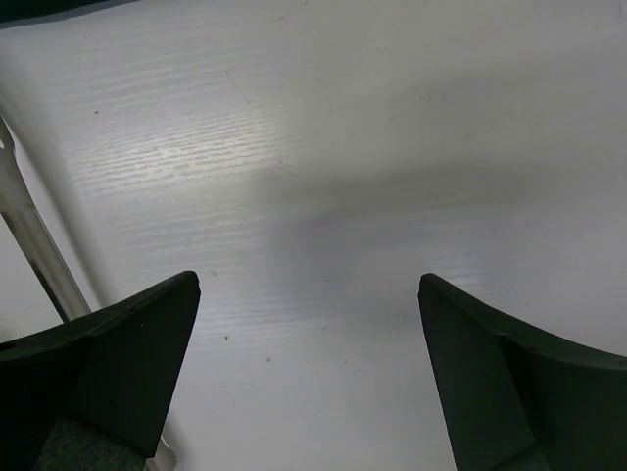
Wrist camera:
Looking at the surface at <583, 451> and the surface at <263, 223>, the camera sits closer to the surface at <583, 451>.
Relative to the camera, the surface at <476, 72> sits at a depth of 19.1 centimetres.
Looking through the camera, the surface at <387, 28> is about 18.6 centimetres away.
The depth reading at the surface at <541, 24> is 18.5 centimetres.
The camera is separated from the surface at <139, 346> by 10.2 centimetres.
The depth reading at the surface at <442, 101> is 19.4 centimetres.
